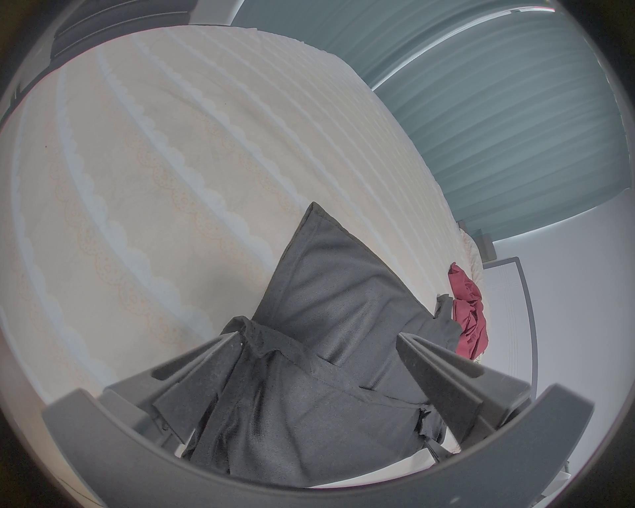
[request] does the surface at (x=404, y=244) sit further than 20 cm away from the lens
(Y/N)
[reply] Y
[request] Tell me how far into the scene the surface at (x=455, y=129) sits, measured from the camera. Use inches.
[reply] 33.9 in
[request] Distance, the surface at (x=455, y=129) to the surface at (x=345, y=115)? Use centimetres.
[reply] 122.0 cm
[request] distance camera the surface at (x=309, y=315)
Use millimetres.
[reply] 153 mm
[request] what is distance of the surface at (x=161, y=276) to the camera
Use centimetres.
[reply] 9.2 cm
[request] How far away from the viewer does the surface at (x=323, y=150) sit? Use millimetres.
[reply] 244 mm
